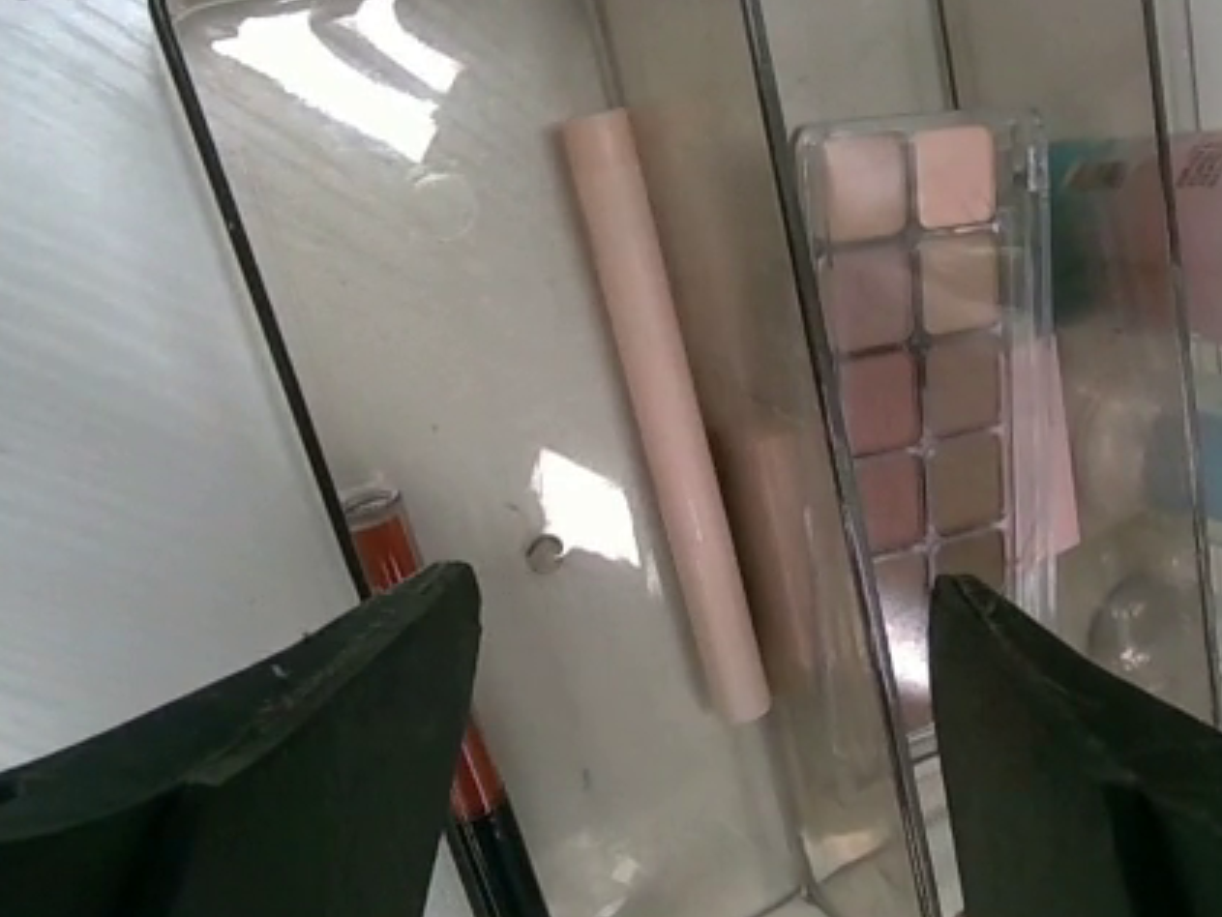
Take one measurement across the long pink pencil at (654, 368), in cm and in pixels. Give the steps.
Physical span ≈ 12.7 cm
Edge pixels: (592, 117), (742, 720)
Apparent span = √((742 - 592)² + (720 - 117)²) = 621 px
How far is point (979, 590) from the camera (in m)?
0.134
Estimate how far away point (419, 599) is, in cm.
12.9
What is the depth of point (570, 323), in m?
0.220
